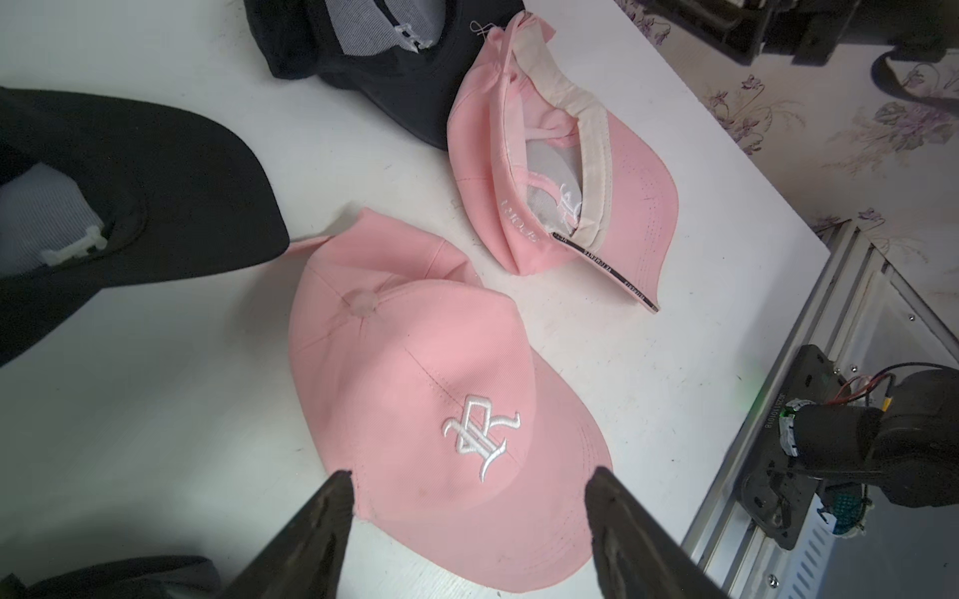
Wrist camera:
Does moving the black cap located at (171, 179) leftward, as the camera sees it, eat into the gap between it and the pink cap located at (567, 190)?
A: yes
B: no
B

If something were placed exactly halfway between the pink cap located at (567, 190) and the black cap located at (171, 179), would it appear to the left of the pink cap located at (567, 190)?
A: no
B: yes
B

